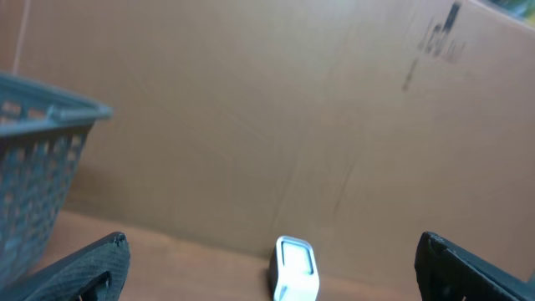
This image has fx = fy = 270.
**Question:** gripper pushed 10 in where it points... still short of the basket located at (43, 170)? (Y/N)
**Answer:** N

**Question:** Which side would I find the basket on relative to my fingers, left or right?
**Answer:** left

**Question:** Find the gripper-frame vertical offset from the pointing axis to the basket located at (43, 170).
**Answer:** down 3.4 in

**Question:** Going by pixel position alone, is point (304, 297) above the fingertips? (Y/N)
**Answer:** N

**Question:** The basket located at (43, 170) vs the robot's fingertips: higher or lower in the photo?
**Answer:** higher

